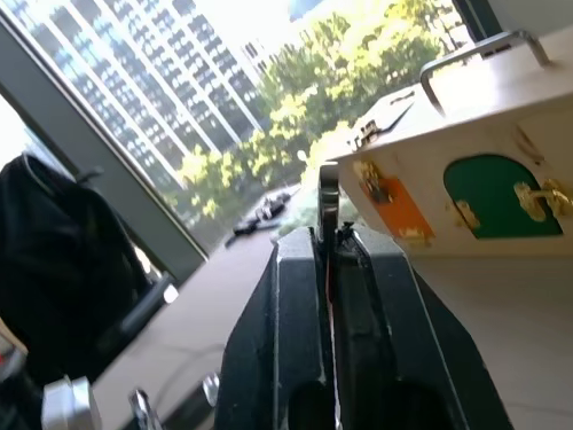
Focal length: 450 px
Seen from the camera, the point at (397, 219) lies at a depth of 0.412 m.
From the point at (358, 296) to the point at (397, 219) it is 0.351 m.
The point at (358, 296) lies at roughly 0.073 m from the camera.
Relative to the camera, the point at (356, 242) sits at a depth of 0.083 m.
